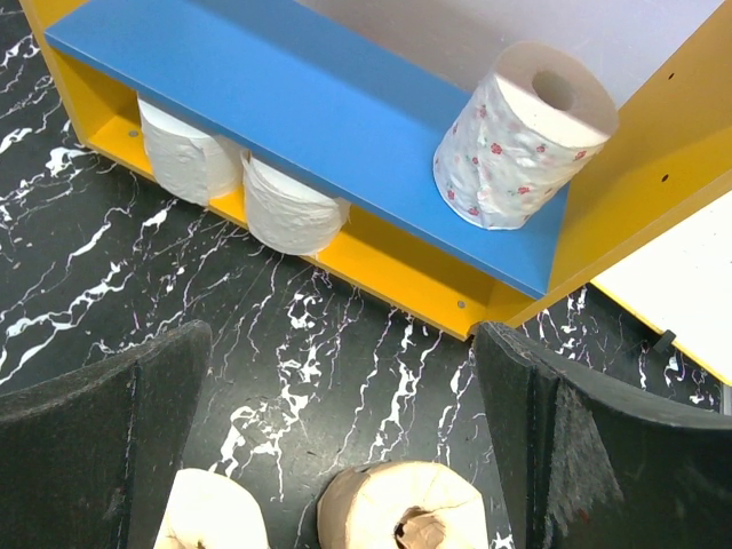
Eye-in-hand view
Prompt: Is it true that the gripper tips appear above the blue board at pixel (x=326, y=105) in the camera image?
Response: no

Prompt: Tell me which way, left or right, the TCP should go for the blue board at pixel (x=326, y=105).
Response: left

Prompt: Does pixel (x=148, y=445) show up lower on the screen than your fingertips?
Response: yes

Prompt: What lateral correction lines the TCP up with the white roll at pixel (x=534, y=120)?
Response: 129 millimetres to the right

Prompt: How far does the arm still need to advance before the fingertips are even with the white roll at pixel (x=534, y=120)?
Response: 200 millimetres

